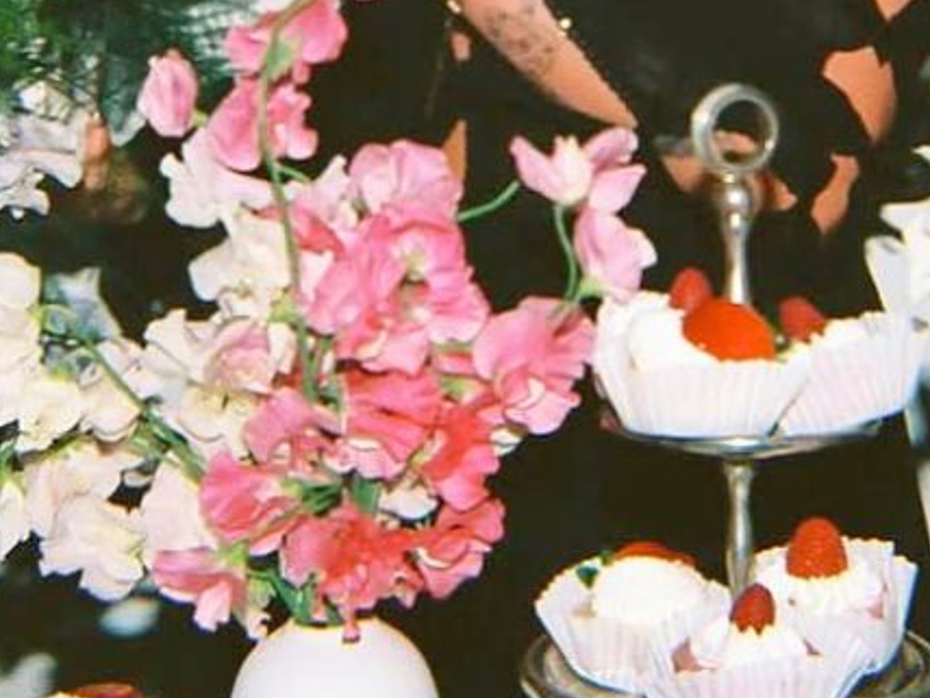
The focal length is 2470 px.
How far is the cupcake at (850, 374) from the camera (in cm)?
117.3
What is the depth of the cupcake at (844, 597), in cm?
119.4
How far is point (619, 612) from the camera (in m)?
1.188
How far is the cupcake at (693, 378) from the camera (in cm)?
115.0
